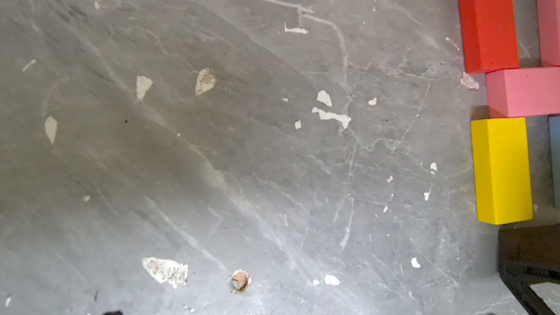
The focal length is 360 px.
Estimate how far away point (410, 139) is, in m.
0.218
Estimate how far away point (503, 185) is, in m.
0.219
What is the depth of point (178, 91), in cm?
18.0
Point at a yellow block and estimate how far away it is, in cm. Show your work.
Pixel: (500, 134)
Endpoints: (474, 173), (529, 169)
Apparent size = sqrt((529 - 474)^2 + (173 - 169)^2) = 55 px
Actual size ≈ 3.4 cm
Depth = focal length * actual size / apparent size = 360 * 3.4 / 55 = 22.3 cm
